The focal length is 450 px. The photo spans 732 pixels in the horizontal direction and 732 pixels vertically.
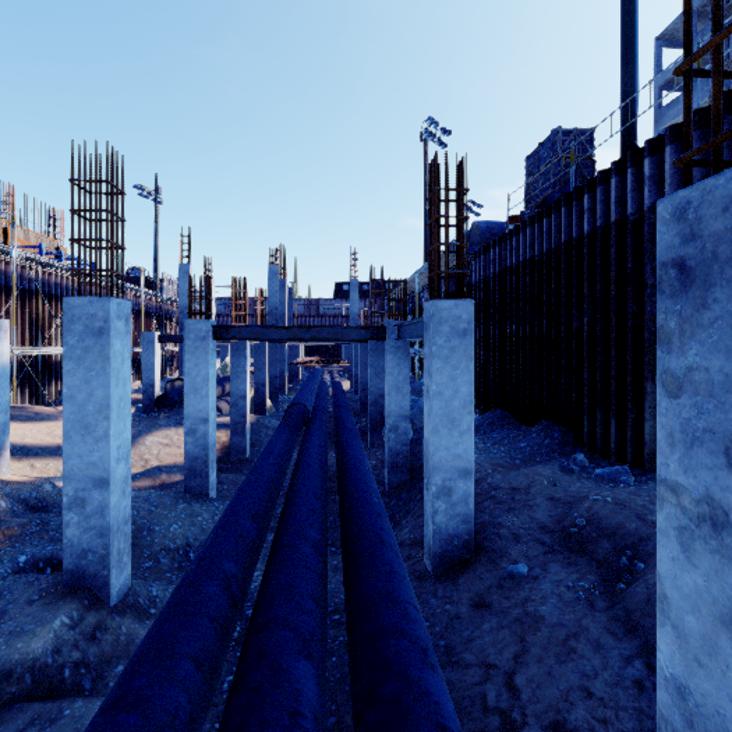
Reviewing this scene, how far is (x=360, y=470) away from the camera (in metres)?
7.82

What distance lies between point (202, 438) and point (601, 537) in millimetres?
8791

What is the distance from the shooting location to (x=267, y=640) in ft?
11.1

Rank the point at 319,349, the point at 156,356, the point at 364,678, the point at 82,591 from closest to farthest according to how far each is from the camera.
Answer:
the point at 364,678
the point at 82,591
the point at 156,356
the point at 319,349

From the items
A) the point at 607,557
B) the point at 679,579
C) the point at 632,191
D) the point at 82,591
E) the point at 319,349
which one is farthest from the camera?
the point at 319,349

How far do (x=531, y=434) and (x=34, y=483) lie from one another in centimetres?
1265

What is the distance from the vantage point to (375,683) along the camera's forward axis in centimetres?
303

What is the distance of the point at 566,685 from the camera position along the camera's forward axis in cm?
397

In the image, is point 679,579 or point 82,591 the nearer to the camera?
point 679,579

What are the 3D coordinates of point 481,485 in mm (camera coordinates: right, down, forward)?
(2311, 2363, 8995)

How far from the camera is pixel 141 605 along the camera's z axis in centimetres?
674

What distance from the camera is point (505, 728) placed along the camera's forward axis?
3.84 m

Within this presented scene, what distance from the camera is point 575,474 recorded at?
28.5 ft

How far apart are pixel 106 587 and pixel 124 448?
1.83 metres

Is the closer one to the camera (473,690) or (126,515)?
(473,690)

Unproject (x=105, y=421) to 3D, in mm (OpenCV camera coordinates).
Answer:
(-3498, 731, 6064)

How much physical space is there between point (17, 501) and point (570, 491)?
406 inches

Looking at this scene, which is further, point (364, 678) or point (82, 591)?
point (82, 591)

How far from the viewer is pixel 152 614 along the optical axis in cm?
672

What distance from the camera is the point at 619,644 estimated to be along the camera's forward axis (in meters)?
4.16

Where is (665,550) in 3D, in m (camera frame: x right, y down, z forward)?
(1.32, 0.81, 2.00)

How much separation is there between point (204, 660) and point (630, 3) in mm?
13933

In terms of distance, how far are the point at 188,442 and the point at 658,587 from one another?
10.7 metres
